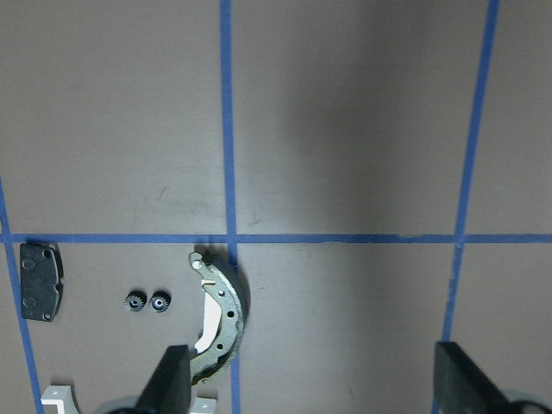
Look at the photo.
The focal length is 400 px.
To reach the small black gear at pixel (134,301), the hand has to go left.
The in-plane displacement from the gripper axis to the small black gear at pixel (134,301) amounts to 174 millimetres left and 78 millimetres down.
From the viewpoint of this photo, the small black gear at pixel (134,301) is 446 millimetres away.
